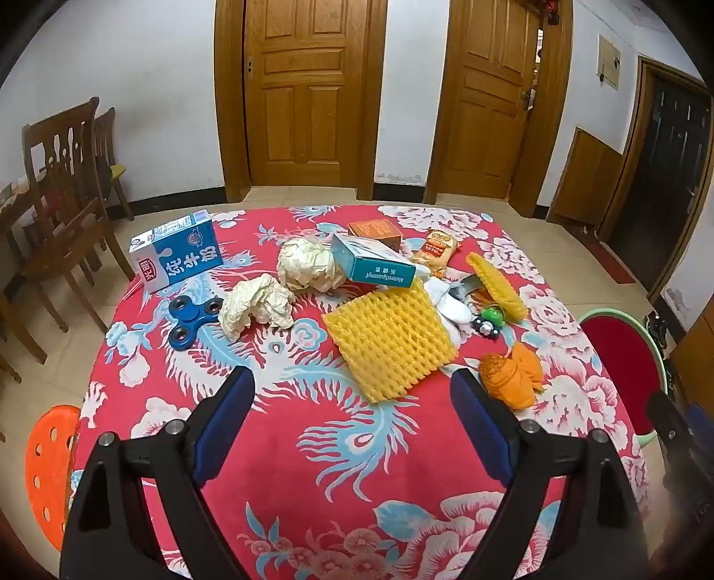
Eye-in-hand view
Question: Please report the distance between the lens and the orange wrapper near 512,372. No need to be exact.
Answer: 19 centimetres.

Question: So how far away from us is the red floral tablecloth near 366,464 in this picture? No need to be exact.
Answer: 16 centimetres.

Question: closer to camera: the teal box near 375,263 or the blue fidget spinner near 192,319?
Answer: The teal box.

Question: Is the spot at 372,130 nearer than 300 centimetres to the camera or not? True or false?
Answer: True.

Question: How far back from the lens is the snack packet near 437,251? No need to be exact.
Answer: 31 centimetres.

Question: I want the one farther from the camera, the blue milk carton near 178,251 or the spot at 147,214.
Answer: The spot at 147,214.

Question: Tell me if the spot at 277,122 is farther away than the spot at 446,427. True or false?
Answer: True.

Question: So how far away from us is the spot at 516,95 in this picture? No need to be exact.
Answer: 138 centimetres.

